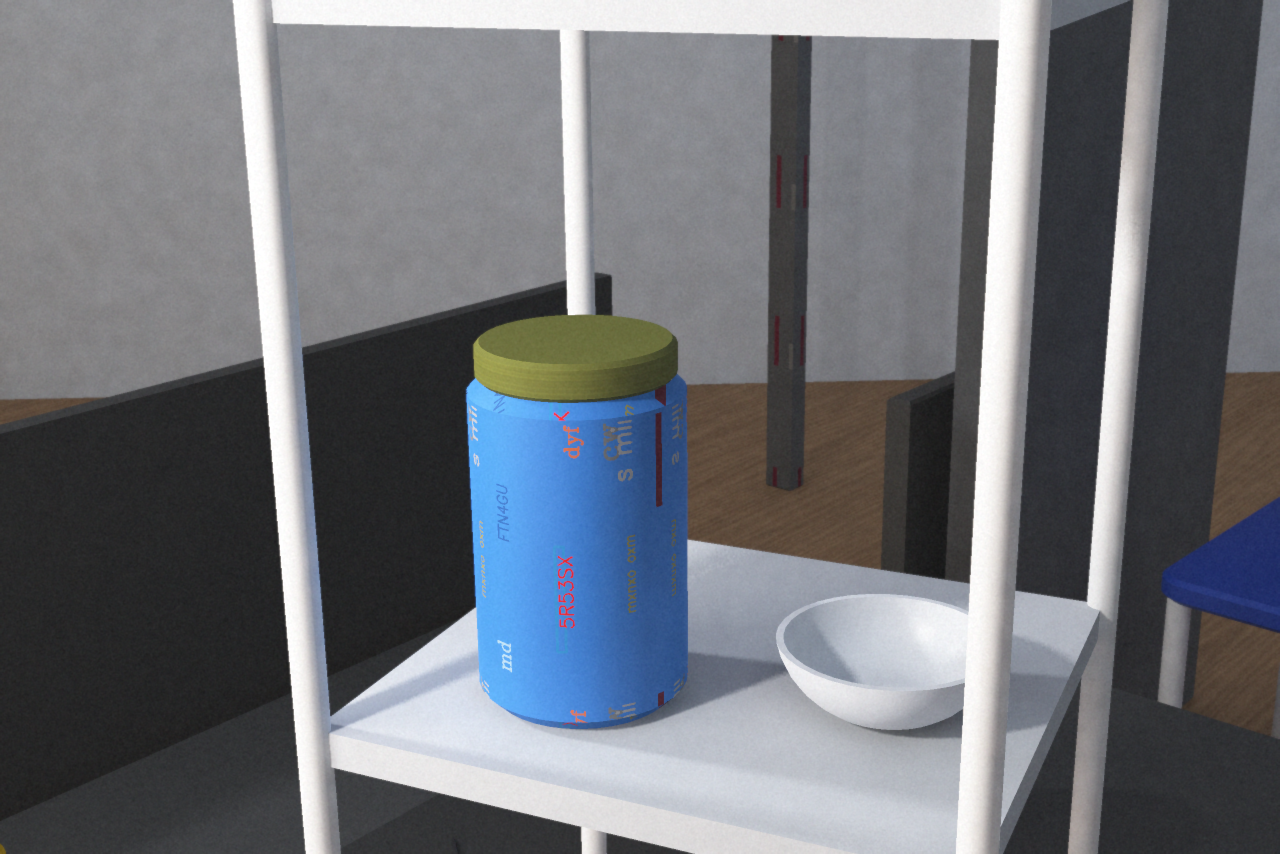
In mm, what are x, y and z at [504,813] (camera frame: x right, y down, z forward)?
(-96, 273, 1166)

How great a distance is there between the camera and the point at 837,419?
13.259 ft

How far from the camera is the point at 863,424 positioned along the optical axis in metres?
4.001

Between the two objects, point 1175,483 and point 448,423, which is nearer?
point 448,423

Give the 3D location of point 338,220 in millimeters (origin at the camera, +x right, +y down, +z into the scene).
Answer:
(-764, -523, 4181)

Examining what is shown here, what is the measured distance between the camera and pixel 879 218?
4.230 m

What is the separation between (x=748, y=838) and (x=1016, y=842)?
602mm

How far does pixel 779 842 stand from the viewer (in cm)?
57.7

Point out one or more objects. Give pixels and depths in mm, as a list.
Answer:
- jar (579, 518): 618 mm

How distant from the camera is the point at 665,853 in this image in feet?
3.658

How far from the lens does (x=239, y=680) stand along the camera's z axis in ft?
4.458

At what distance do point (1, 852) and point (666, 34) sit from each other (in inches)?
132.74

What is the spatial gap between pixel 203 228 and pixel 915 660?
12.277 feet

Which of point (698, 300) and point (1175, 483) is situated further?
point (698, 300)

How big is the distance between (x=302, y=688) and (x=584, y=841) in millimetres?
322

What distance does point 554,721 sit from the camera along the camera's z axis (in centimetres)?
64.5

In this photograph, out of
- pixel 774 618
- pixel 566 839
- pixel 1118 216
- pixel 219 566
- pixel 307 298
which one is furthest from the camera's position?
pixel 307 298

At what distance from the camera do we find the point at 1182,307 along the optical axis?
7.493 feet
